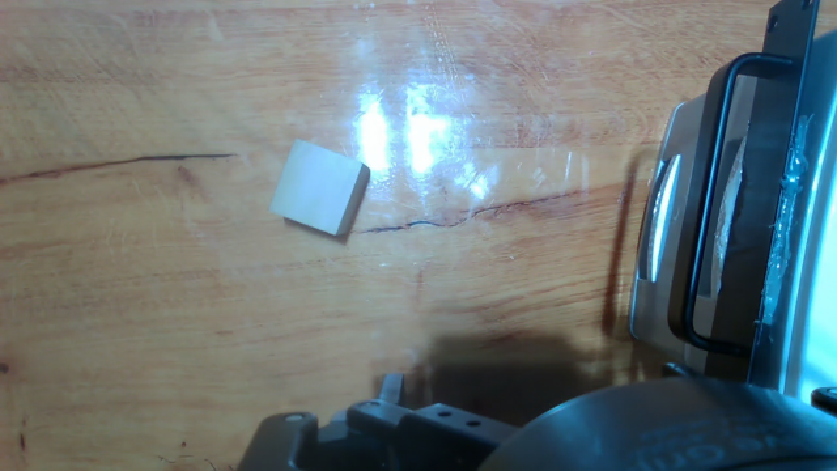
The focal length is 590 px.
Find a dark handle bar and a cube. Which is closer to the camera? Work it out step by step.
Dark handle bar: at (714, 157), depth ≈ 25.8 cm
Cube: at (321, 187), depth ≈ 37.6 cm
Compare the depths: 25.8 < 37.6
Closer to the camera: dark handle bar
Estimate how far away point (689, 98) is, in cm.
42.2
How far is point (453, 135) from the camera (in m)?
0.424
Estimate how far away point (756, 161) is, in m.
0.274
